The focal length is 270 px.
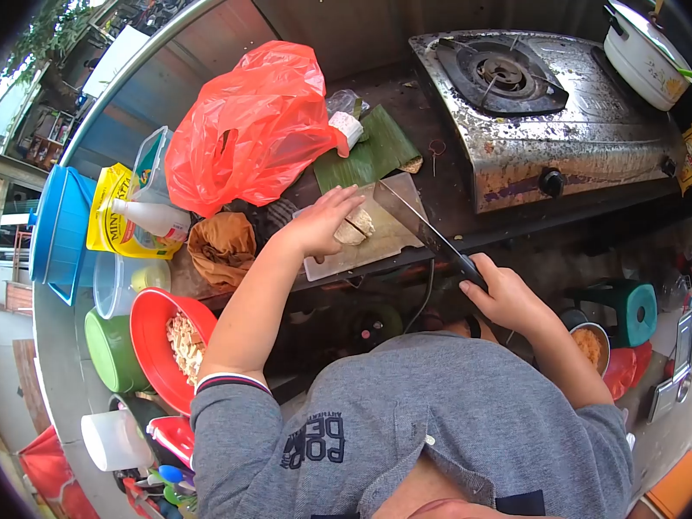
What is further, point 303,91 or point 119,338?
point 119,338

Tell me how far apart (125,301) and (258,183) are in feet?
1.614

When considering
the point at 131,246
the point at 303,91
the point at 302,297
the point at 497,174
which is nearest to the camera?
the point at 303,91

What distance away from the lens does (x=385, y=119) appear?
473 mm

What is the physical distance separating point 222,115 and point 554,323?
48.3cm

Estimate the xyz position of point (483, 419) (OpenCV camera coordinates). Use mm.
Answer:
(115, 135, 173)

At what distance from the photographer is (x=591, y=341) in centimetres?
56.8

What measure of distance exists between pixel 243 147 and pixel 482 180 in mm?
313

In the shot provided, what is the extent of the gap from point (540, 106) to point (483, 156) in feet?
0.526

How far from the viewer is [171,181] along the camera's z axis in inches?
11.25

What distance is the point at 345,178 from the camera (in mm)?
499

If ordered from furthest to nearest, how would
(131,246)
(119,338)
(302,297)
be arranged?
(302,297)
(119,338)
(131,246)

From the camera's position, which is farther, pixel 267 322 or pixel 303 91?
pixel 267 322

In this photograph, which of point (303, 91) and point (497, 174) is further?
point (497, 174)

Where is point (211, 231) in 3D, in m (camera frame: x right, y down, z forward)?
(-0.270, -0.058, 0.484)

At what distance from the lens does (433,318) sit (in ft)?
3.826

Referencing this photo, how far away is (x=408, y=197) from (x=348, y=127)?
174mm

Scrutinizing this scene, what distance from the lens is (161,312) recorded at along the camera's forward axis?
587mm

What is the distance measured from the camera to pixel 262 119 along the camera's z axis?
0.822 feet

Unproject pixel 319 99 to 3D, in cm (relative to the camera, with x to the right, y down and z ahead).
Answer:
(-3.6, -20.6, 29.8)

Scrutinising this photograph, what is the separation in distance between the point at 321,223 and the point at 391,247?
0.140 metres

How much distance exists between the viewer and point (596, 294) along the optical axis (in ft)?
3.284

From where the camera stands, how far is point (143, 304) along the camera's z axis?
0.544 metres
